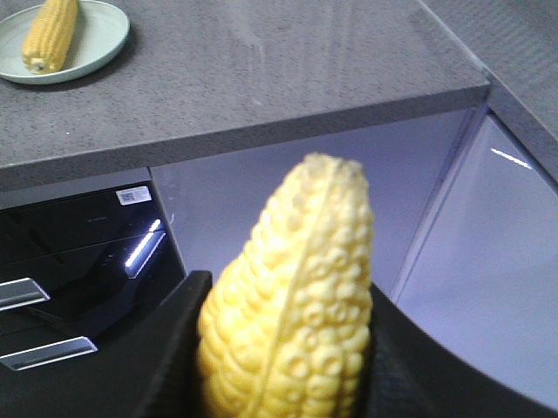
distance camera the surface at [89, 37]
approx. 0.653 metres
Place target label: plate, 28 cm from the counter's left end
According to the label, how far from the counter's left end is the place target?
The label puts it 28 cm from the counter's left end.
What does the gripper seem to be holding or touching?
It seems to be holding a yellow and white object that looks like an ear of corn.
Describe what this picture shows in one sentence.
A blurry yellow and white object in front of dark gripper parts fills the lower middle of the view, with a speckled grey countertop behind it that has a pale plate with a yellow corn cob on it, above glossy black drawers and a plain grey panel.
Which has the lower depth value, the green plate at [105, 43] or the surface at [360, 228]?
the surface at [360, 228]
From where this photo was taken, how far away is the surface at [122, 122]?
approx. 0.530 metres
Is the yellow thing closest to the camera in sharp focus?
No, it is blurry.
